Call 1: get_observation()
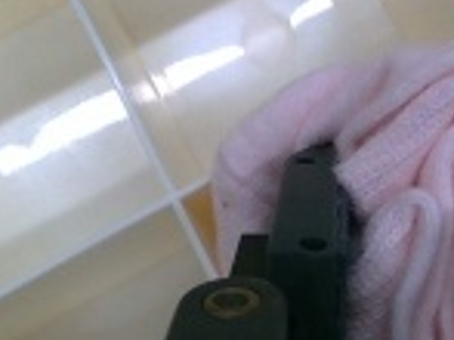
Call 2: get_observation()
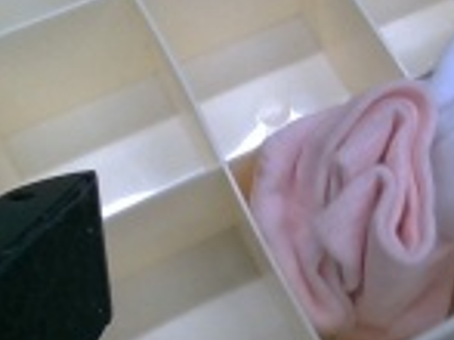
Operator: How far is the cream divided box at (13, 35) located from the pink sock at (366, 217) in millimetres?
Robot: ~115mm
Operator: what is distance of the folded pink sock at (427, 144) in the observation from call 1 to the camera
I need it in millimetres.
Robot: ~77mm
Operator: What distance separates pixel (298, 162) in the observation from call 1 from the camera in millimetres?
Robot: ~88mm
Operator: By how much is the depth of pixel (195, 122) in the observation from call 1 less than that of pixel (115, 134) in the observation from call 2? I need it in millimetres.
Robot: 81mm
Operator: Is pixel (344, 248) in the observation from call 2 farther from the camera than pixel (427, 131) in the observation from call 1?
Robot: yep
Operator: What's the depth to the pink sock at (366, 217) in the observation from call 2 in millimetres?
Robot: ~152mm
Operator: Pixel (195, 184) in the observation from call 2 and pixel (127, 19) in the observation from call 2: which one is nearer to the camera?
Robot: pixel (195, 184) in the observation from call 2
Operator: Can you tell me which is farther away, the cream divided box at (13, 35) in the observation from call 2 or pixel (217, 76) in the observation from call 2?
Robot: pixel (217, 76) in the observation from call 2
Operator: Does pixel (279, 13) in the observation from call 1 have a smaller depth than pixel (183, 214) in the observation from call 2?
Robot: yep
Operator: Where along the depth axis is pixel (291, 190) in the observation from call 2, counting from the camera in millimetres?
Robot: ~171mm
